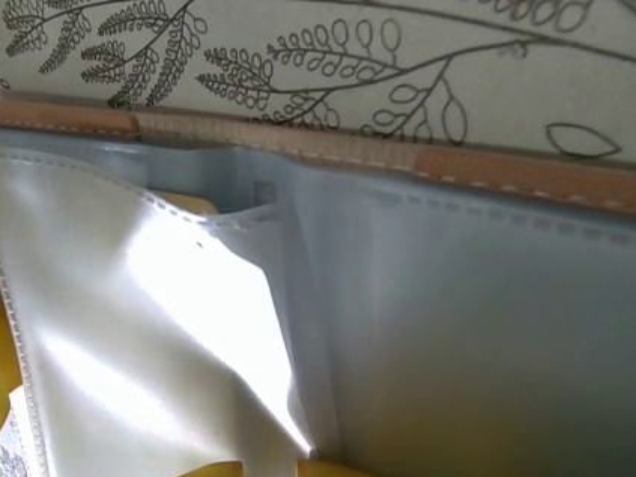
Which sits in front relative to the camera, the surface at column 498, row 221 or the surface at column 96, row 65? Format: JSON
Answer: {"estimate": "surface at column 498, row 221"}
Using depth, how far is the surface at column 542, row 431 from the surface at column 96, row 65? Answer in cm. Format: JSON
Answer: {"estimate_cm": 8.3}
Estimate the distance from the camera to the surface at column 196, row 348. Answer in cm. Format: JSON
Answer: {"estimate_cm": 9.3}
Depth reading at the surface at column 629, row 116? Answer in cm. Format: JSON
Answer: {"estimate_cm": 5.6}
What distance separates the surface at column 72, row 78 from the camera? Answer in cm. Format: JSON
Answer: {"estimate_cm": 9.8}
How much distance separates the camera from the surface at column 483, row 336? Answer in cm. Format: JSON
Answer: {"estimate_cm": 7.0}
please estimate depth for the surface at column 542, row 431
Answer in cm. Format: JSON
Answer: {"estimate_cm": 7.0}
